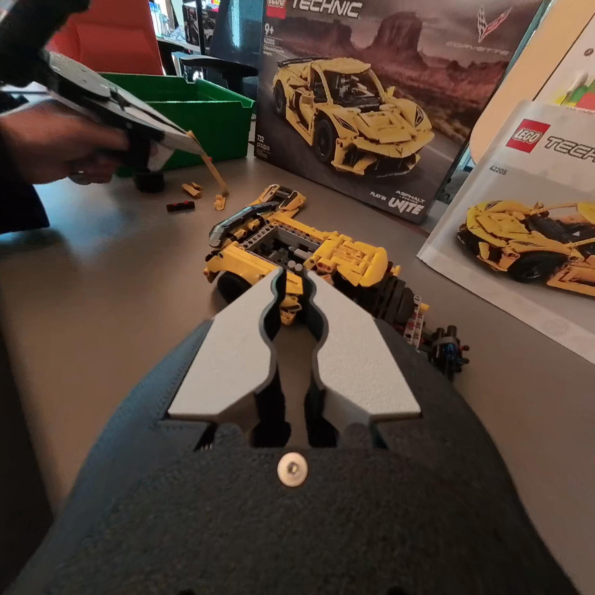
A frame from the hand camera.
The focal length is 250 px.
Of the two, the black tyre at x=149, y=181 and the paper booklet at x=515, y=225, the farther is the black tyre.
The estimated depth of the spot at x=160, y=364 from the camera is 7.7 cm.
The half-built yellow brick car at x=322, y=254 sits 22.2 cm from the camera.
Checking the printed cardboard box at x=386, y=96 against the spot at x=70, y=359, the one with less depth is the spot at x=70, y=359.
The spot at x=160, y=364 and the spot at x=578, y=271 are 38.9 cm apart.
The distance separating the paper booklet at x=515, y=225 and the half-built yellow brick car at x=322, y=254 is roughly 23.7 cm.
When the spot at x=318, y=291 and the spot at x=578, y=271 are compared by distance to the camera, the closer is the spot at x=318, y=291.
